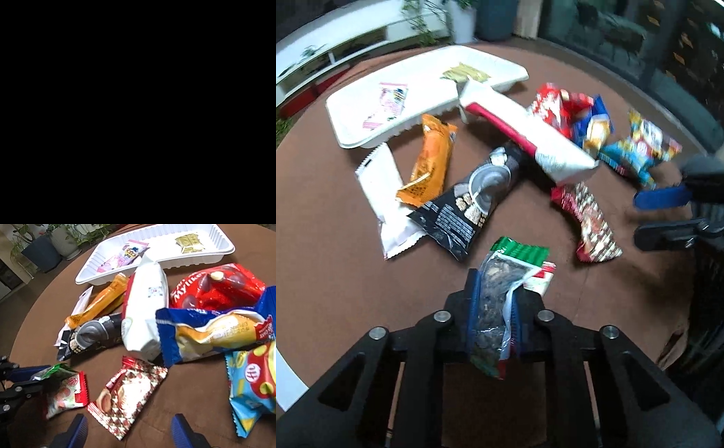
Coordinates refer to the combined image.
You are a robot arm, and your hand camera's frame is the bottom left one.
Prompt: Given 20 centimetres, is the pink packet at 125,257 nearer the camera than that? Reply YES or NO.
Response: NO

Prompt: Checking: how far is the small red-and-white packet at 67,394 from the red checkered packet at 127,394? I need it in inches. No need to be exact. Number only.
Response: 3

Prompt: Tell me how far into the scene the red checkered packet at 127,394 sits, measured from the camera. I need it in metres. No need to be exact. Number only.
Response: 0.15

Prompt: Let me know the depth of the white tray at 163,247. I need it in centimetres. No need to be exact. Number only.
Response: 32

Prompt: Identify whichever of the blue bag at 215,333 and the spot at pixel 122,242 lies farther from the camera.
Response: spot at pixel 122,242

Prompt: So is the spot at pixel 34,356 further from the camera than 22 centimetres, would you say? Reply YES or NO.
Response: YES

